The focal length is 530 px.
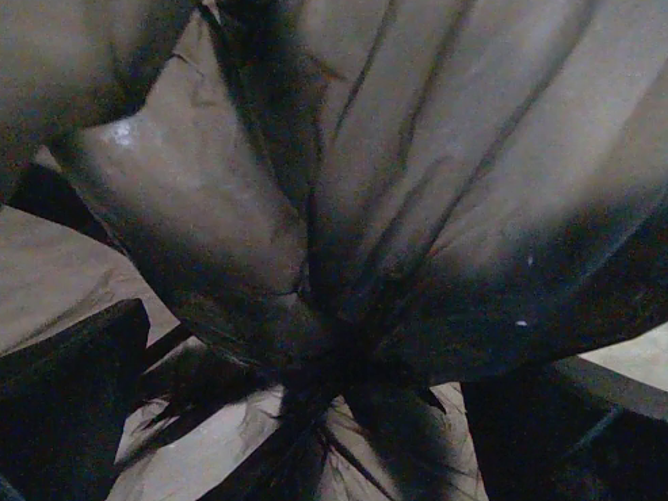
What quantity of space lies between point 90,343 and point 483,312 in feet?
0.259

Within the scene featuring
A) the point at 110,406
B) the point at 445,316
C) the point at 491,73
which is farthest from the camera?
the point at 110,406

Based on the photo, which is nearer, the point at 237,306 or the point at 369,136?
the point at 369,136

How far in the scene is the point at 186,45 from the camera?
0.074 meters

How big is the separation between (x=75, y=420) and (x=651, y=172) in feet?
0.347

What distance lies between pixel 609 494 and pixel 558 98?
55 millimetres

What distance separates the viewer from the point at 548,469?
0.093 metres

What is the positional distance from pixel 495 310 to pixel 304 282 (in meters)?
0.034

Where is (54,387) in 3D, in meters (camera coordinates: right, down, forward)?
(-0.051, 0.025, 0.093)

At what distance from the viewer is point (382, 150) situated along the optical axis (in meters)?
0.076

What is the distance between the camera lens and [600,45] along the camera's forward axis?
0.207 ft

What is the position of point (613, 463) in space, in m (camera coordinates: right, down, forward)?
(0.038, 0.029, 0.074)

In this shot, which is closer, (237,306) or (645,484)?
(645,484)

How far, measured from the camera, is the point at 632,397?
0.083 m

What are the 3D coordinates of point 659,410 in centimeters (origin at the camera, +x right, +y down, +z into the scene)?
(4.5, 2.2, 7.5)

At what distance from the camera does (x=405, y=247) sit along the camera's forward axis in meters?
0.083

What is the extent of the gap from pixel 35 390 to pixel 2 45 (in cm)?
5.5

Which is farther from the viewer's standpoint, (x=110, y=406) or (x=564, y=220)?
(x=110, y=406)

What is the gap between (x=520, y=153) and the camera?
7.1 centimetres

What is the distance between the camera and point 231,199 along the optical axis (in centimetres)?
8.6

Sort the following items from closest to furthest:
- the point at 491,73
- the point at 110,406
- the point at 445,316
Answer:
the point at 491,73 → the point at 445,316 → the point at 110,406

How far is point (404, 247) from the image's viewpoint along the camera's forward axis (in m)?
0.083

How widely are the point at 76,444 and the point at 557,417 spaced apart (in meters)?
0.090
